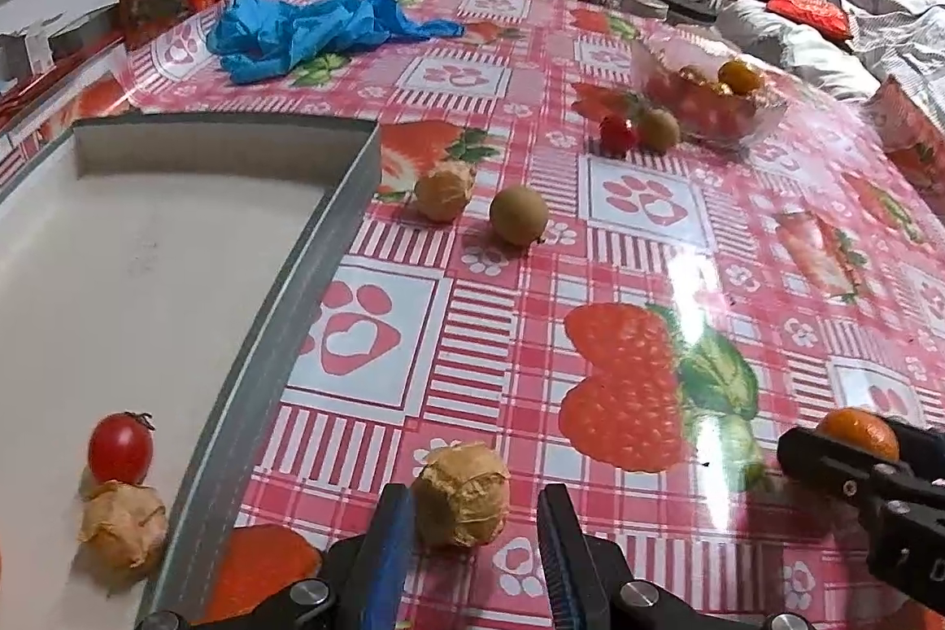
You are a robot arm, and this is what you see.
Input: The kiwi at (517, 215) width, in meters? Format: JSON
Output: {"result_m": 0.025}
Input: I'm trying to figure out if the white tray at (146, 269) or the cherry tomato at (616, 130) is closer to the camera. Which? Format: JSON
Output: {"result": "white tray"}
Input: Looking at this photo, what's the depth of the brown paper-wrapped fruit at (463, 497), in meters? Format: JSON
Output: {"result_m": 0.124}
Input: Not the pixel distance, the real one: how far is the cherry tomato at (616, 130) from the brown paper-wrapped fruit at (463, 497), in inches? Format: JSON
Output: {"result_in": 9.5}
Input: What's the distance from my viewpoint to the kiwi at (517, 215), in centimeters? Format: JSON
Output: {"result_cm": 20.3}
